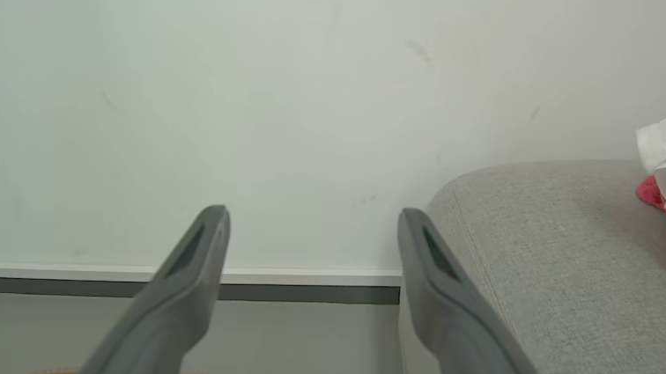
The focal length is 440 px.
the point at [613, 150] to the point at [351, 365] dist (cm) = 49.8
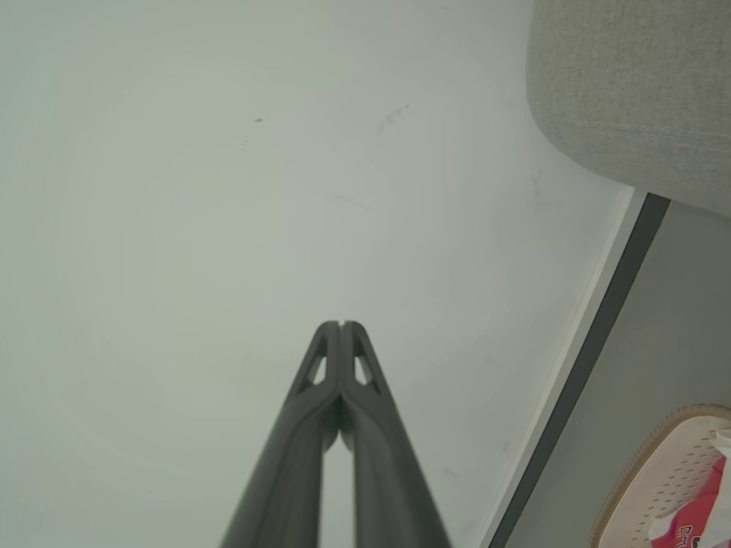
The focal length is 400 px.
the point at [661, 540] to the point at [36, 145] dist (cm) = 90.9
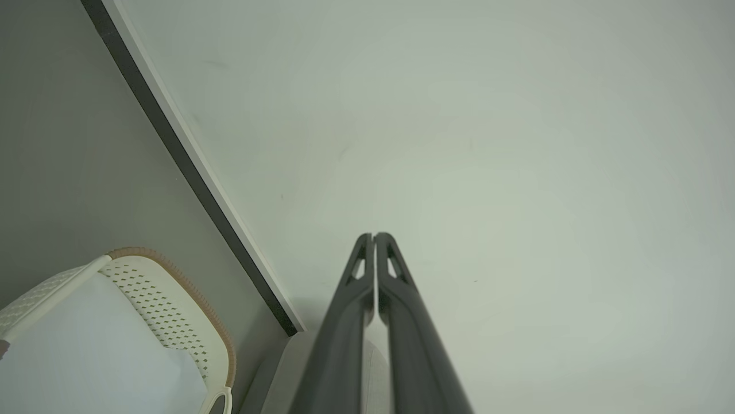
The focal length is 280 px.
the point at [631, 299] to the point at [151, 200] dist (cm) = 114.5
